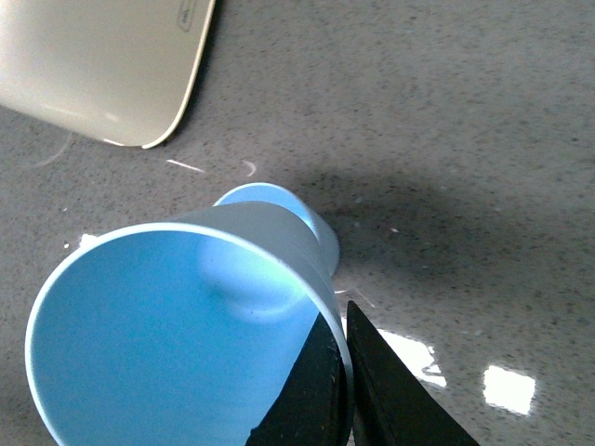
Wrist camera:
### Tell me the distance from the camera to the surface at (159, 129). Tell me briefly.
Roughly 31.9 cm.

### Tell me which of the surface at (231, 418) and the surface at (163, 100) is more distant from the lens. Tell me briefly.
It would be the surface at (163, 100).

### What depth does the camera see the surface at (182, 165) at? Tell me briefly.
34.0 cm or so.

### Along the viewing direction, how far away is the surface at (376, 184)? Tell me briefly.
The surface at (376, 184) sits about 27.3 cm away.

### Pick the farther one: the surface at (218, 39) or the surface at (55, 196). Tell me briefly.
That would be the surface at (55, 196).

